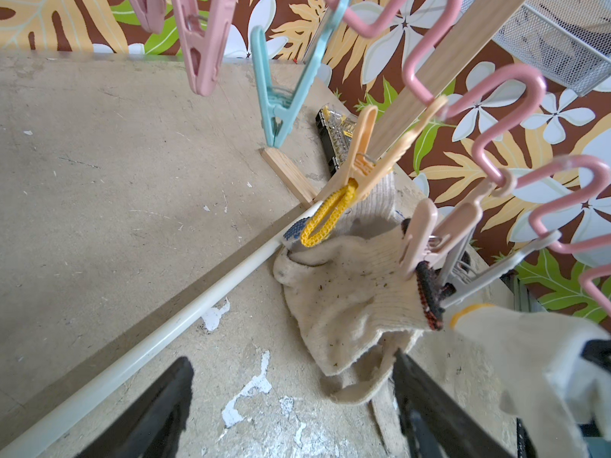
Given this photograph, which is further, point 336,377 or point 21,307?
point 336,377

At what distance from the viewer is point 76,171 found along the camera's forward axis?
0.228 m

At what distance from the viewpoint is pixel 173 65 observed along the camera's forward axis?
1.228 ft

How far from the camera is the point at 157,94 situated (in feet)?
1.080

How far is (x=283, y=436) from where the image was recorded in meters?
0.210

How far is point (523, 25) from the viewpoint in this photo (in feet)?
1.546

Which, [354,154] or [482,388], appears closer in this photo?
[354,154]

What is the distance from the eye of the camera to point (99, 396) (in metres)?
0.159

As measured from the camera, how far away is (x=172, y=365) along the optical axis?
8.5 cm

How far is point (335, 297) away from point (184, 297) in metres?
0.133

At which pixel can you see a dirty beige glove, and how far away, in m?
(349, 285), 0.218 m

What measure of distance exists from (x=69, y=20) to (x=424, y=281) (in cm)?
46.1

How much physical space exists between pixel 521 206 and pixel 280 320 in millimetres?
614

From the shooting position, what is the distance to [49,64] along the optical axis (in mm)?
267

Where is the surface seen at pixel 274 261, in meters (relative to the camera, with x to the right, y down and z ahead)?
(-0.036, 0.035, 0.293)

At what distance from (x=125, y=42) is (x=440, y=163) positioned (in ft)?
2.177

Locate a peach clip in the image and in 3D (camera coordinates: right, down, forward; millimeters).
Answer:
[388,162], at (46, -34, 142)

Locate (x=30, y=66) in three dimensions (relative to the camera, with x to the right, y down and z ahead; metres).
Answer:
(-0.287, -0.159, 0.254)
